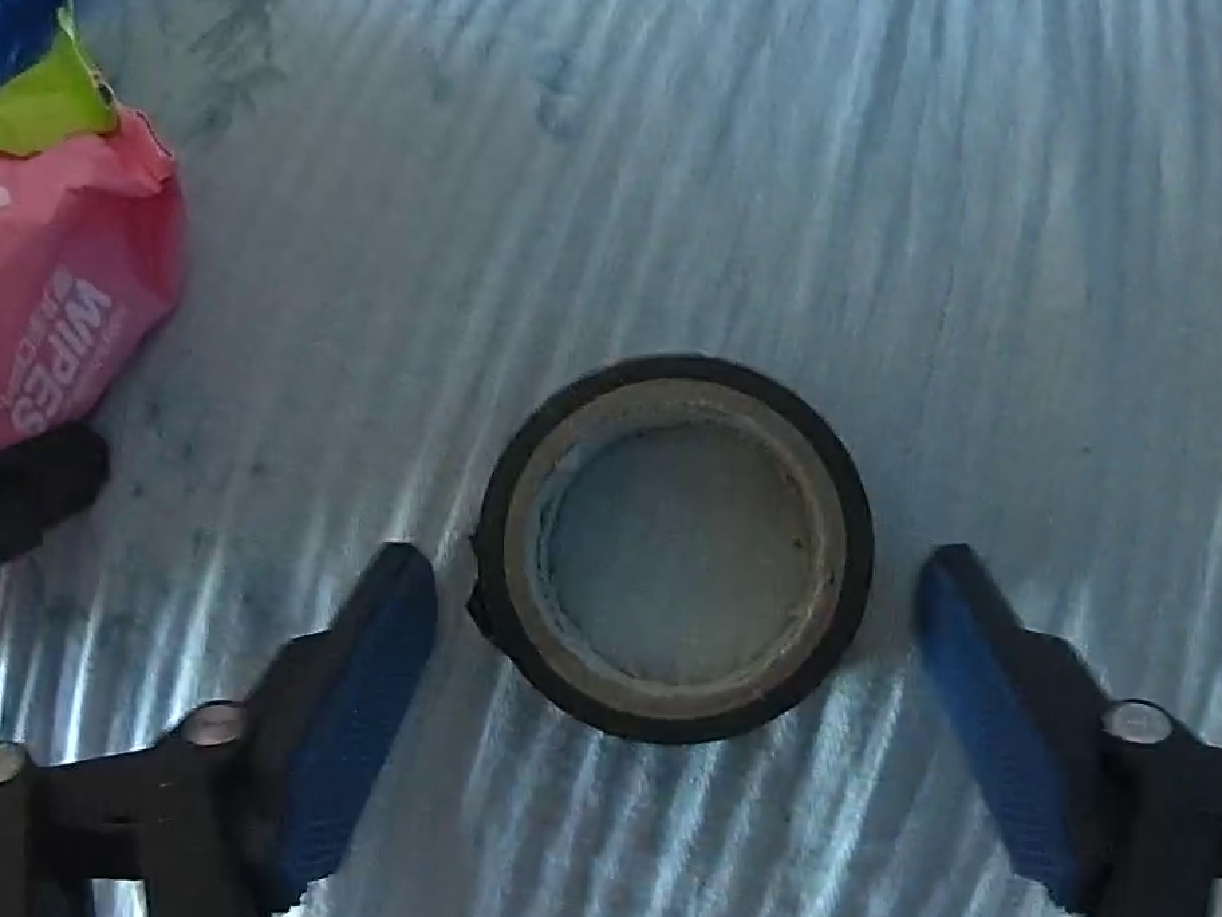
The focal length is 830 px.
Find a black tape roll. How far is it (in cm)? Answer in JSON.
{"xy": [666, 392], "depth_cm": 11.4}
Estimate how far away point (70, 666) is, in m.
0.122
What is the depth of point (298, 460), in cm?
13.3
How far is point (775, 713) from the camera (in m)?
0.103
